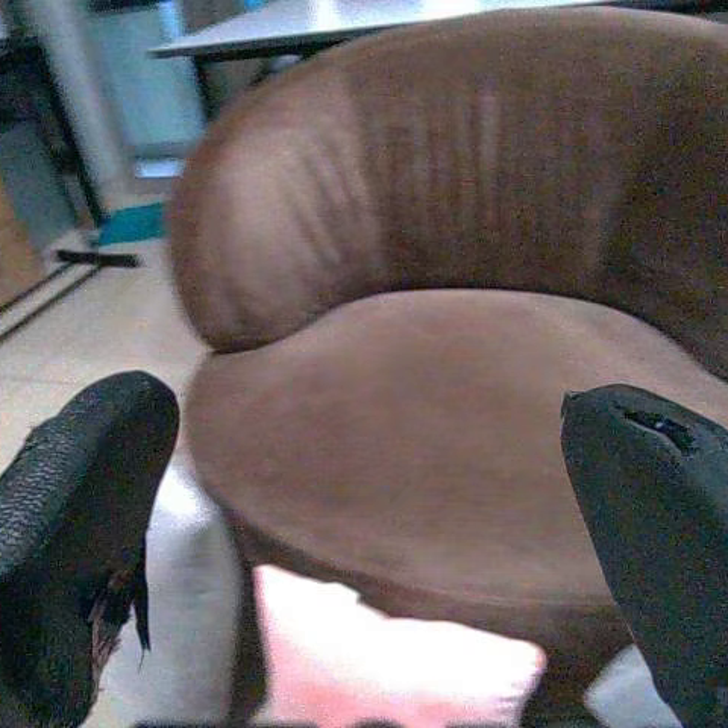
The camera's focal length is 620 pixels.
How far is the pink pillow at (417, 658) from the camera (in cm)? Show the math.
Physical size ≈ 26.4 cm
Edges: (265, 643), (542, 671)
Size in the image = √((542 − 265)² + (671 − 643)²) = 278 px
Distance from the camera = focal length × physical size ÷ size in the image = 620 × 26.4 ÷ 278 = 58.9 cm
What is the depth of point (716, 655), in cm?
6.6
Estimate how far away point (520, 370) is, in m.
0.737
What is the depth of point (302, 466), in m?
0.678
